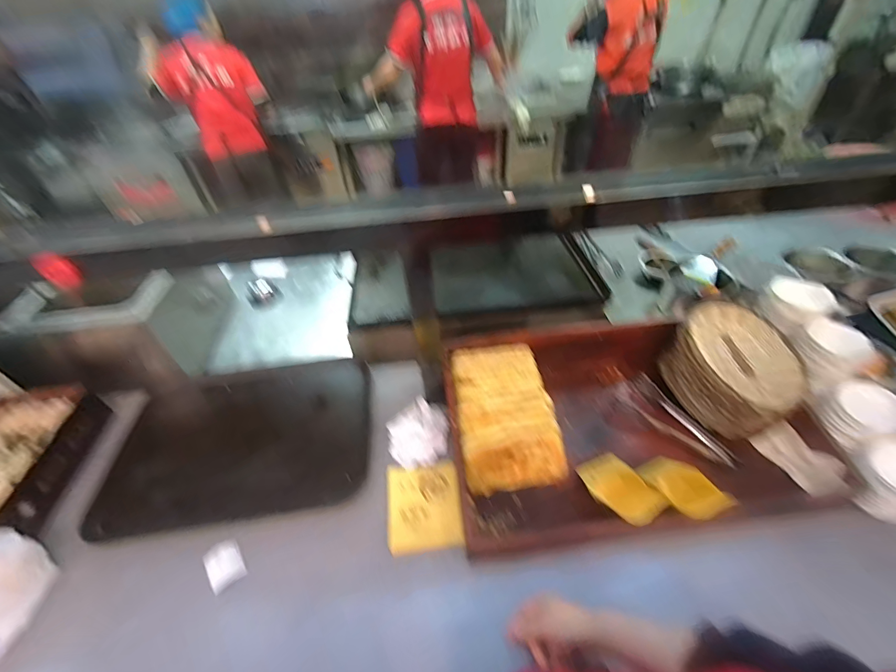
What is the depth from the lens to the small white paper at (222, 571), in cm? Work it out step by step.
Edges: (215, 545), (230, 585)
Real span across the line of sight: about 6.9 cm
Apparent span = sqrt((230 - 215)^2 + (585 - 545)^2) = 43 px
Focal length: about 390 px
Distance from the camera = focal length * real span / apparent span = 390 * 6.9 / 43 = 62.6 cm
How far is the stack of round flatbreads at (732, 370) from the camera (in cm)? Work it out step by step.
Edges: (685, 314), (788, 417)
Real span across the line of sight: about 26.9 cm
Apparent span = sqrt((788 - 685)^2 + (417 - 314)^2) = 146 px
Distance from the camera = focal length * real span / apparent span = 390 * 26.9 / 146 = 71.9 cm
